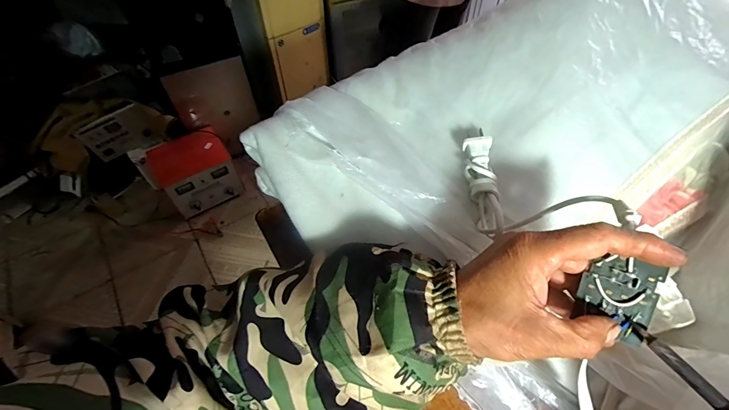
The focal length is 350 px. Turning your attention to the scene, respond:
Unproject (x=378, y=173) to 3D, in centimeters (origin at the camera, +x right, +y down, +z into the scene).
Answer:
(1.3, -3.0, 32.6)

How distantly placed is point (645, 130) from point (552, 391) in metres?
0.281

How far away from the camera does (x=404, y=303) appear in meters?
0.228

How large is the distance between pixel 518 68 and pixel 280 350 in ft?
1.184

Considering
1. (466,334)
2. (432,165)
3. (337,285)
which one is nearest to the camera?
(466,334)

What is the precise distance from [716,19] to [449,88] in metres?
0.342

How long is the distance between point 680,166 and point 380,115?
321mm

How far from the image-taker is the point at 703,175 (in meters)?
0.368

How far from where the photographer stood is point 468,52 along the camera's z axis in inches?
15.30

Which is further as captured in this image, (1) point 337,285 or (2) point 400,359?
(1) point 337,285

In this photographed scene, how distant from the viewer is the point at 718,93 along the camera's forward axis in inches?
14.73

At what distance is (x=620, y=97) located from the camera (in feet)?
1.208

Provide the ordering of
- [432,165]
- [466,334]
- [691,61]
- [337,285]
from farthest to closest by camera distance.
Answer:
1. [691,61]
2. [432,165]
3. [337,285]
4. [466,334]

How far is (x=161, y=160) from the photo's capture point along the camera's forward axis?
1.257 meters

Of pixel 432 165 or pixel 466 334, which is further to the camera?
pixel 432 165

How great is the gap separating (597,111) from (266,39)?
1129 mm

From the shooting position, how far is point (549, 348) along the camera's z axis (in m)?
0.212

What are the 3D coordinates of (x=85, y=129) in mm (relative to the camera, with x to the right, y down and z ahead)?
(-857, -233, 1072)

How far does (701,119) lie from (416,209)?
327 millimetres

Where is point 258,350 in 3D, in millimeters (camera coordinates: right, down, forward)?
(-85, 116, 278)

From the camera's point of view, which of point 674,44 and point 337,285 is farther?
point 674,44

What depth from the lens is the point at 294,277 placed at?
295 millimetres

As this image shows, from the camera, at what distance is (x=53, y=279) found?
1187mm
